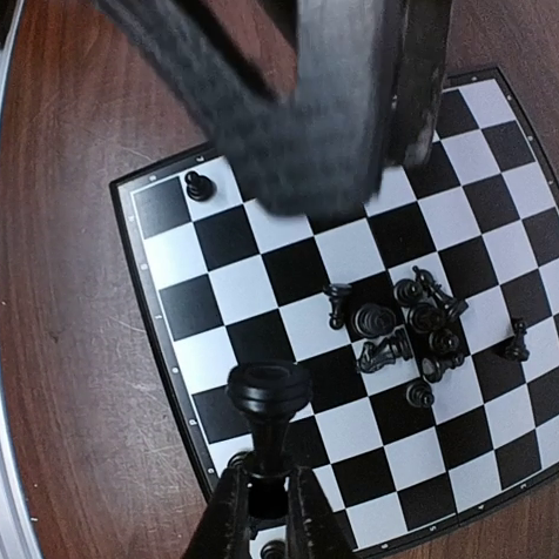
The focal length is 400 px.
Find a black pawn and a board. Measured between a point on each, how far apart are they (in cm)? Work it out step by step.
Black pawn: pixel (374, 318), depth ≈ 20.9 cm
Board: pixel (229, 276), depth ≈ 22.4 cm
Difference across the image ≈ 8.2 cm
Depth difference = 22.4 - 20.9 = 1.5 cm
Total distance = sqrt(difference across the image^2 + depth difference^2) = sqrt(8.2^2 + 1.5^2) = 8.3 cm
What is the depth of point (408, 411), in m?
0.205
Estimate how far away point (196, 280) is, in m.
0.225
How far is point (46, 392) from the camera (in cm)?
24.5
